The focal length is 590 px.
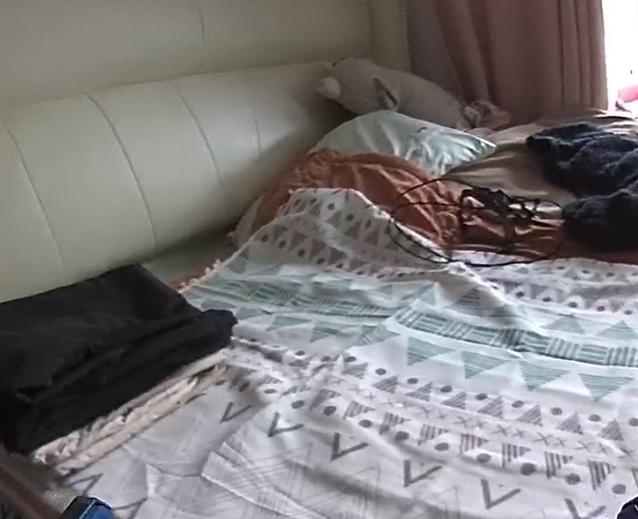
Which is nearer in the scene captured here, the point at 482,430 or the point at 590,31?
the point at 482,430

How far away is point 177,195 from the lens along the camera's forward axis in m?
1.273

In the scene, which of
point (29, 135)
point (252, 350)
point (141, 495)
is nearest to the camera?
point (141, 495)

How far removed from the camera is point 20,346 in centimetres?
57.7

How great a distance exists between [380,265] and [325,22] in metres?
0.954

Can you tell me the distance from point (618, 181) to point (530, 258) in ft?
1.033

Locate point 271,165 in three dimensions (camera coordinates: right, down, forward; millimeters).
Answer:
(-120, -236, 1484)

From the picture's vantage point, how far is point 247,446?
22.96 inches

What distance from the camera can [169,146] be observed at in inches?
49.60

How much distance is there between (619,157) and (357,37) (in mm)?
942

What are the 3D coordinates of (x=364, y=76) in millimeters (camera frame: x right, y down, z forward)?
(118, -499, 1573)

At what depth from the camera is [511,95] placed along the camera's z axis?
181.7cm

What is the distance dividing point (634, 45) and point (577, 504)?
2.302 m

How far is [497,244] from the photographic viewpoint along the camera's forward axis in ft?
3.717

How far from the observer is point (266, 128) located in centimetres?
148.3

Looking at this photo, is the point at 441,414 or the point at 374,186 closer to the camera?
the point at 441,414

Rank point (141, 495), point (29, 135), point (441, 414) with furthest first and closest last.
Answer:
point (29, 135) > point (441, 414) > point (141, 495)

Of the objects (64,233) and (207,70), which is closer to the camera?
(64,233)

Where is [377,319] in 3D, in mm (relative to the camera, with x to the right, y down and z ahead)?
(86, 89, 877)

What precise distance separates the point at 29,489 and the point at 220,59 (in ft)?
3.761

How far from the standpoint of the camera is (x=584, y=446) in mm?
529

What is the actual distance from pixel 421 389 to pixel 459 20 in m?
1.514

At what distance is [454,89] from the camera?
6.283 feet
